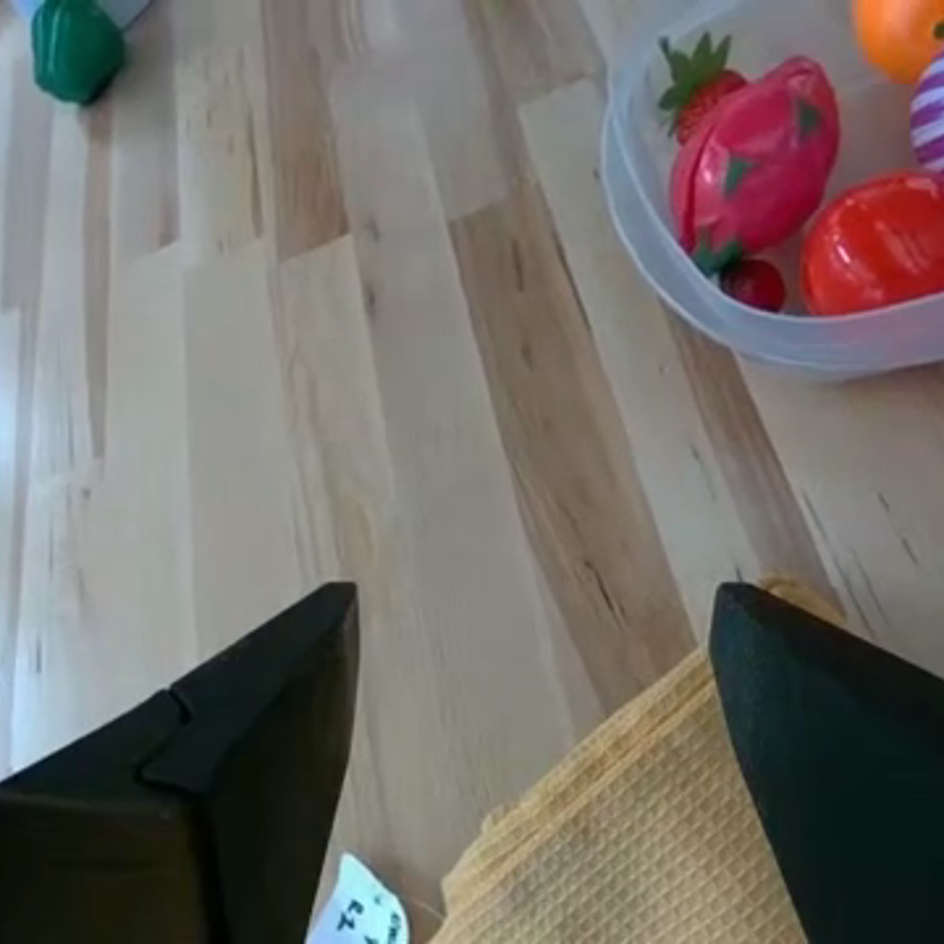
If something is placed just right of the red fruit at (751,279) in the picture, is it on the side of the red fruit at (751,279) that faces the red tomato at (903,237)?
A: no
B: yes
B
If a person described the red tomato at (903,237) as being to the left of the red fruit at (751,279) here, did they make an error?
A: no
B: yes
B
